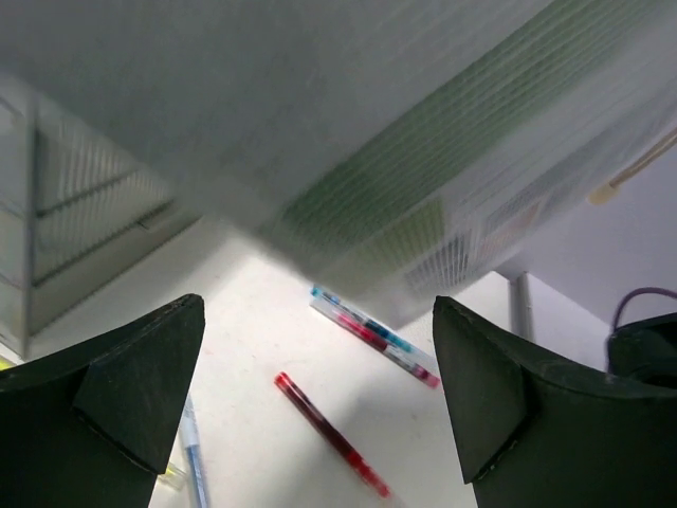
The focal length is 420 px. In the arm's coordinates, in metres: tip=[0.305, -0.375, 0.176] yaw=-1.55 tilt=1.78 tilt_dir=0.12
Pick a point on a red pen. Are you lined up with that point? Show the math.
Red pen: at (282, 381)
Where the gripper would land, going straight down: (197, 486)
Error right in the image ≈ 0.044 m
Error up in the image ≈ 0.084 m
Image right, in the arm's axes = (cos(yaw), sin(yaw)) = (cos(-1.55), sin(-1.55)) = (0.021, -1.000)
Image up, in the arm's axes = (-sin(yaw), cos(yaw)) = (1.000, 0.021)
Move = error right × image right + error up × image up = 0.044 × (0.021, -1.000) + 0.084 × (1.000, 0.021) = (0.085, -0.042) m
New position = tip + move = (0.305, -0.375) + (0.085, -0.042) = (0.390, -0.417) m
Length of the move = √(0.085² + (-0.042)²) = 0.095 m
Lined up (within 0.02 m)? 0.095 ≥ 0.02, so no
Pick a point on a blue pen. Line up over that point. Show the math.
Blue pen: at (394, 339)
Where the gripper would land, going straight down: (197, 486)
Error right in the image ≈ 0.150 m
Error up in the image ≈ 0.166 m
Image right, in the arm's axes = (cos(yaw), sin(yaw)) = (cos(-1.55), sin(-1.55)) = (0.021, -1.000)
Image up, in the arm's axes = (-sin(yaw), cos(yaw)) = (1.000, 0.021)
Move = error right × image right + error up × image up = 0.150 × (0.021, -1.000) + 0.166 × (1.000, 0.021) = (0.169, -0.147) m
New position = tip + move = (0.305, -0.375) + (0.169, -0.147) = (0.474, -0.522) m
Length of the move = √(0.169² + (-0.147)²) = 0.224 m
Lined up before the move (within 0.02 m)? 0.224 ≥ 0.02, so no
